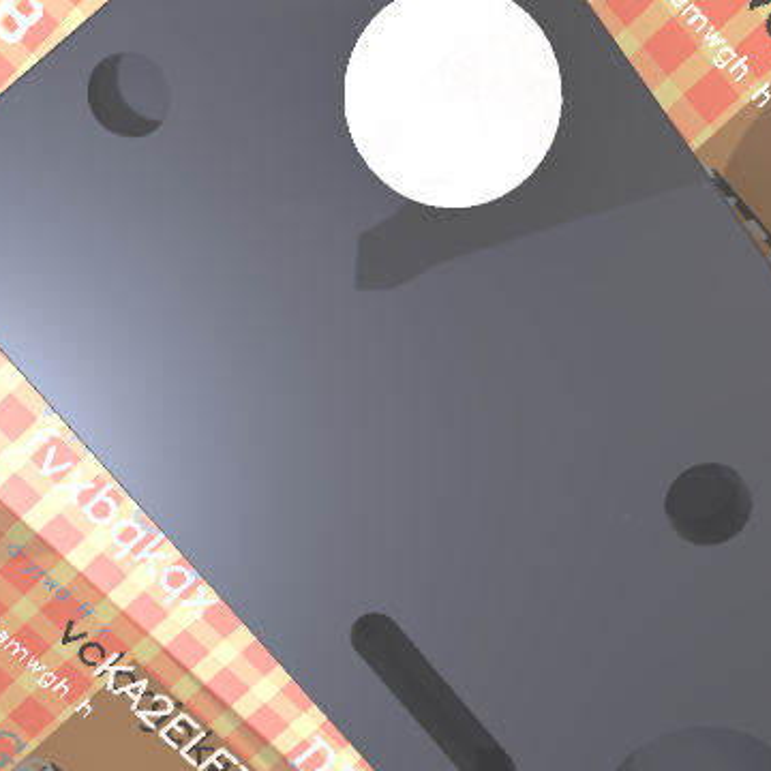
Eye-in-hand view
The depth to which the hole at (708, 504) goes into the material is 1.1 centimeters.
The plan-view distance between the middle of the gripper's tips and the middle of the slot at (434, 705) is 4.3 centimeters.
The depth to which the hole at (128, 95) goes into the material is 0.4 centimeters.
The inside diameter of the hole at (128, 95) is 1.2 centimeters.
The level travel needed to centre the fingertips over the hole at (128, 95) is 6.6 centimeters.
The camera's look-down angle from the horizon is 75°.
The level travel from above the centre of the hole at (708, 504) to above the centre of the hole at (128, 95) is 10.6 centimeters.
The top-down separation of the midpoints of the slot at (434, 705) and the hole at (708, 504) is 5.5 centimeters.
